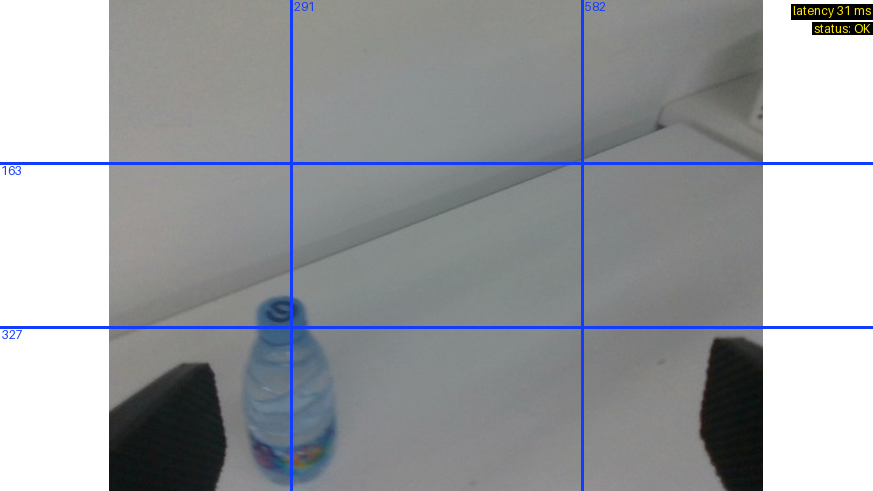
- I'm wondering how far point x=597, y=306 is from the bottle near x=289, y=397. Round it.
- About 0.36 m apart.
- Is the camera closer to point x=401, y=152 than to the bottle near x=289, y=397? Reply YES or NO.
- NO.
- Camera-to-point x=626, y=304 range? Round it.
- Roughly 0.65 m.
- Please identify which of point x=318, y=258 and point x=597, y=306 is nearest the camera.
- Point x=597, y=306 is nearer.
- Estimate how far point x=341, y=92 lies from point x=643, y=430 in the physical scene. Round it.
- 0.44 m
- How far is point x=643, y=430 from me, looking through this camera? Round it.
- Depth: 0.55 m.
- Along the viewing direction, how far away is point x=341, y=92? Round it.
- That's 0.65 m.
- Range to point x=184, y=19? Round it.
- Estimated at 0.52 m.
